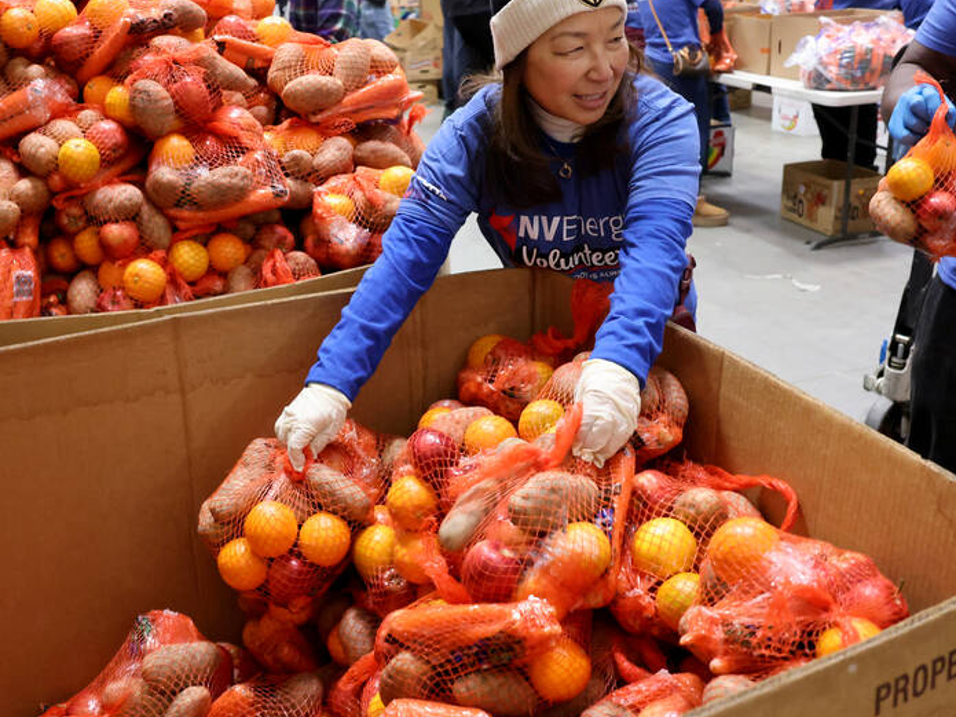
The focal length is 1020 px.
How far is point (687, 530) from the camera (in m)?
1.387
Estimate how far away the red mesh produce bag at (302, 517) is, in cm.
156.2
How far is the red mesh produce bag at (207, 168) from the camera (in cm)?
231.2
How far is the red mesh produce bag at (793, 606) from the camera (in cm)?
119.5
